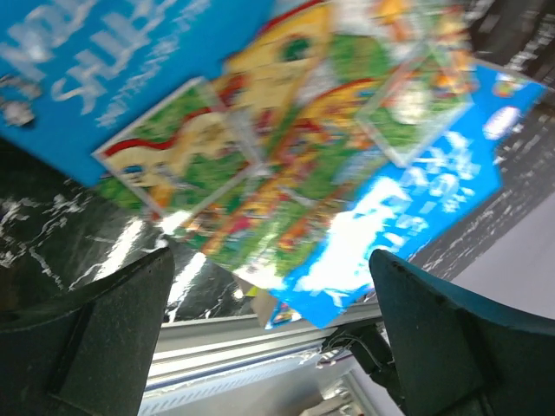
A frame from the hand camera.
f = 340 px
**The spot at <179, 84> and the spot at <118, 254>: which of them is farther from the lens?**
The spot at <118, 254>.

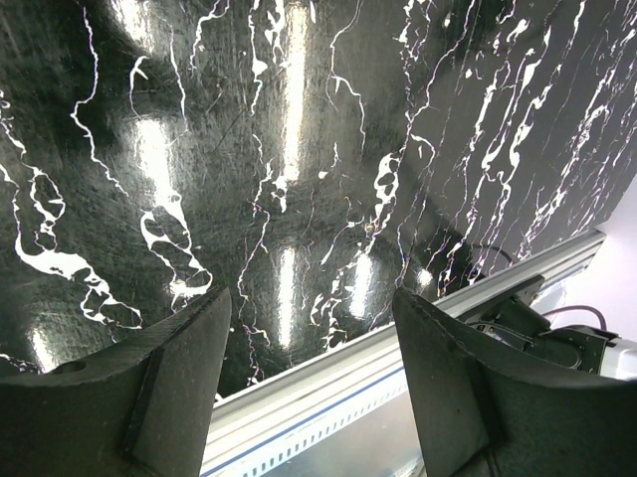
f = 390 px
**The spot at <413, 254> and the spot at <407, 426>: which of them is farther from the lens?**
The spot at <407, 426>.

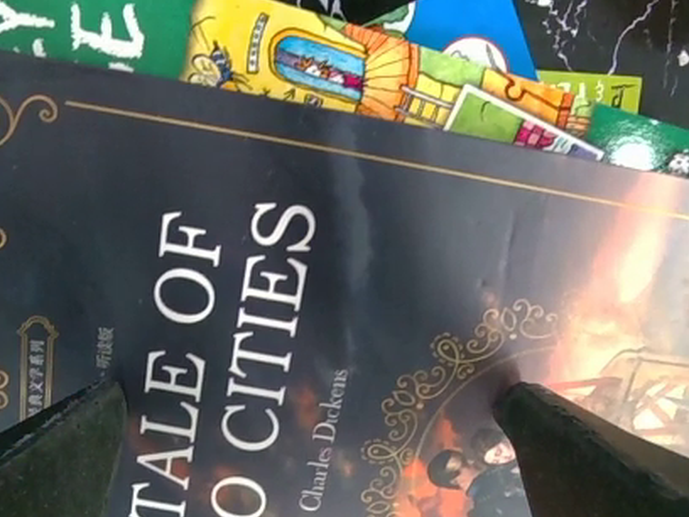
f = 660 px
**The spot at <554, 408> and the spot at <113, 269>: which of them is farther from the lens?**
The spot at <113, 269>.

